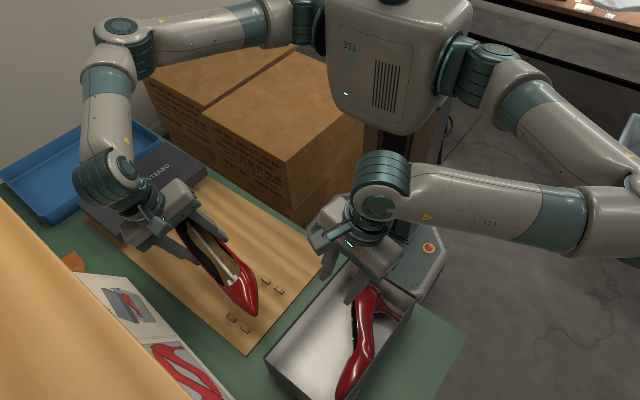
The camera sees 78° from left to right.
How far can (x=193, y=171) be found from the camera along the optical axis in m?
1.05

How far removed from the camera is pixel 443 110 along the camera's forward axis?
114.5cm

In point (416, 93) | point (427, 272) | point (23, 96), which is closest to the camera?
point (416, 93)

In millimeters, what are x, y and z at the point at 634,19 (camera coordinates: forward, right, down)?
(1713, 1353, -777)

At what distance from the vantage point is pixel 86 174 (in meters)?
0.56

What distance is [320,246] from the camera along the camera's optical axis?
0.49m

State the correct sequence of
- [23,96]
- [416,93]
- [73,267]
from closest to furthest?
[416,93] < [73,267] < [23,96]

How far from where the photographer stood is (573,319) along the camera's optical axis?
1.65 meters

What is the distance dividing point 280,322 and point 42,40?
1.73 meters

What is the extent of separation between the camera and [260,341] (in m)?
0.83

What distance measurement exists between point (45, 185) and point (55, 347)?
1.06 m

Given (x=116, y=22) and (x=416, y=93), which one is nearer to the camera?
(x=116, y=22)

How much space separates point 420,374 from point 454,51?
641mm

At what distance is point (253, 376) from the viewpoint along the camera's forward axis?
78.7 centimetres

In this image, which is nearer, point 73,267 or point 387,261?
point 387,261

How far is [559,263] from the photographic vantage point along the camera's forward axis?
181.8cm

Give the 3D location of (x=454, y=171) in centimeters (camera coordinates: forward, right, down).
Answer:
(47.4, 16.0, -3.4)

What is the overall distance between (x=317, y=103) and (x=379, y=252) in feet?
4.04

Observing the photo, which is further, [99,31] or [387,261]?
[99,31]

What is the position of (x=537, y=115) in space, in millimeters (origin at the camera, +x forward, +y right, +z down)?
(637, 348, -135)

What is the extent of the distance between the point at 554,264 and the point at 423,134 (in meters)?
1.10

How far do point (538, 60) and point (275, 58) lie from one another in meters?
2.05

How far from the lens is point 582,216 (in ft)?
1.45
